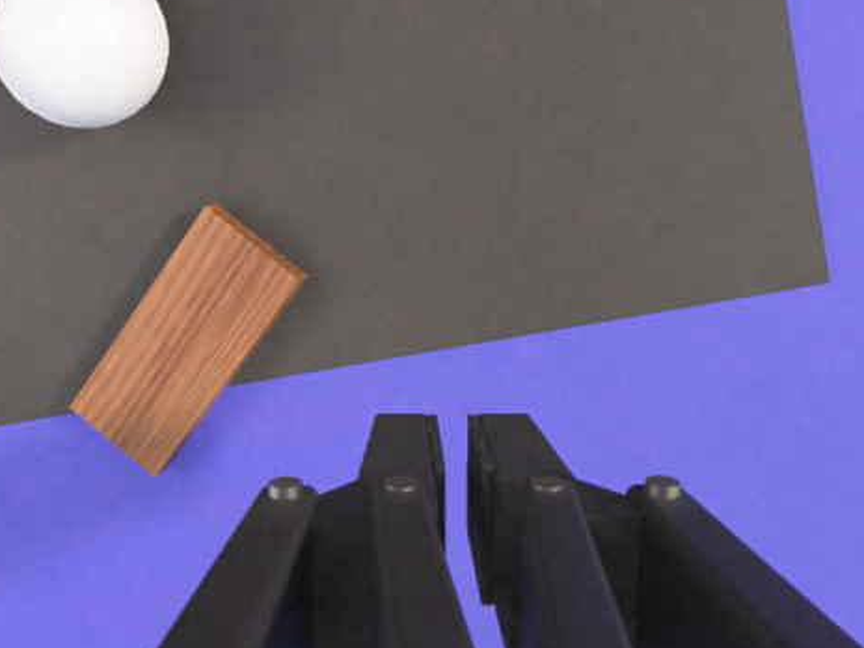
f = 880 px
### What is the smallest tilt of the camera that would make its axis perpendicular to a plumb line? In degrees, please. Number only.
76

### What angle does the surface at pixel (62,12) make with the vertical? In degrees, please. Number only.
67

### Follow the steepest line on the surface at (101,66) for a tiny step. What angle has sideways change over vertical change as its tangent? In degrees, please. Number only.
42

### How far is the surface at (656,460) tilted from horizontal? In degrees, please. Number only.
0

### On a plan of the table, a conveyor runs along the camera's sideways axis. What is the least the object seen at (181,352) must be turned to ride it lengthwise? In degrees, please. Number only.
53

